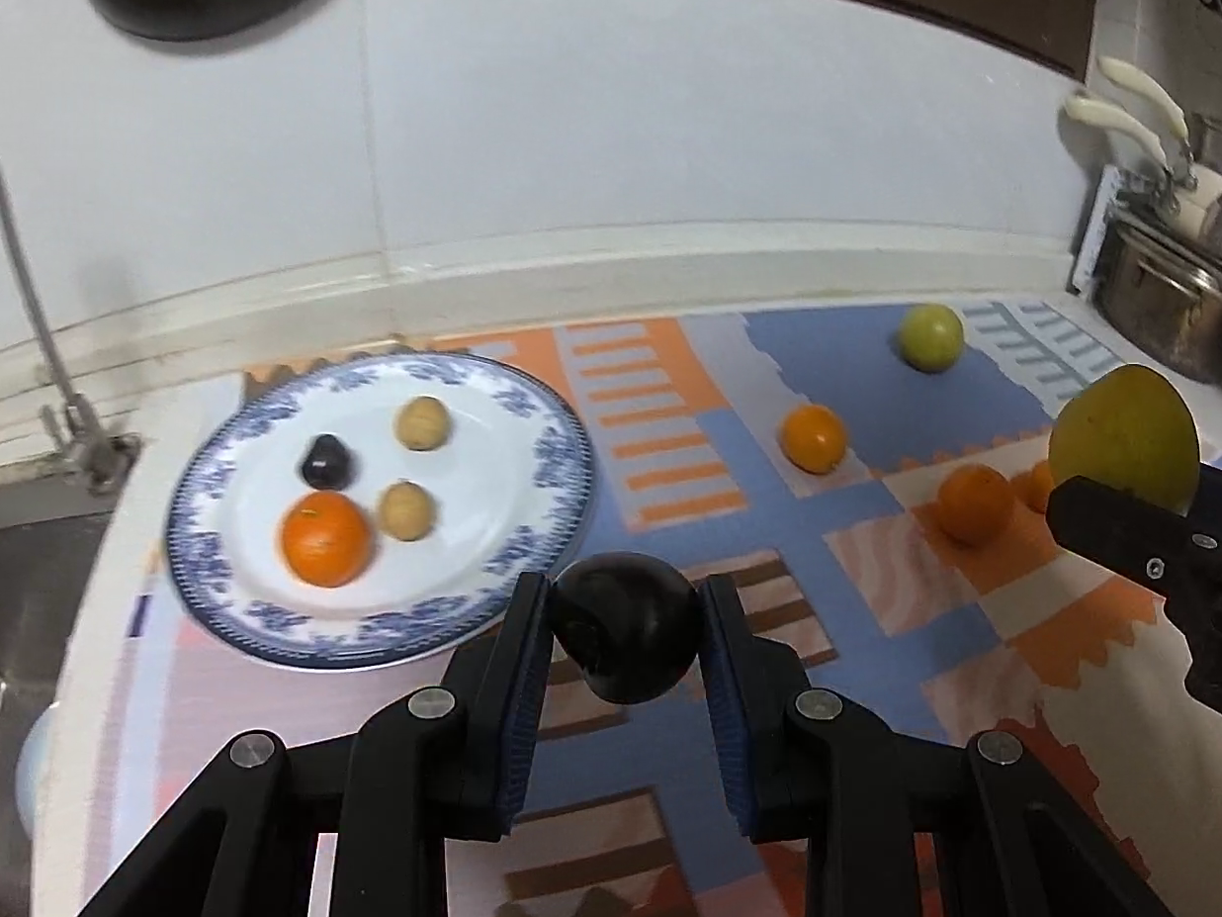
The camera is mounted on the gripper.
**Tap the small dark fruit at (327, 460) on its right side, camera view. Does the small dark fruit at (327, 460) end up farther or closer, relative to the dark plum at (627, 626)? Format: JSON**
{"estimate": "farther"}

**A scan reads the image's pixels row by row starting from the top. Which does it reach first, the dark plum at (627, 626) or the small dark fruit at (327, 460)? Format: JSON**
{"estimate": "the small dark fruit"}

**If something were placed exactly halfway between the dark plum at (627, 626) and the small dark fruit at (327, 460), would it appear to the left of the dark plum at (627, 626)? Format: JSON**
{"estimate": "yes"}

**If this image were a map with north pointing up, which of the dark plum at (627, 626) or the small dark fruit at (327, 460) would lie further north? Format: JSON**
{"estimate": "the small dark fruit"}

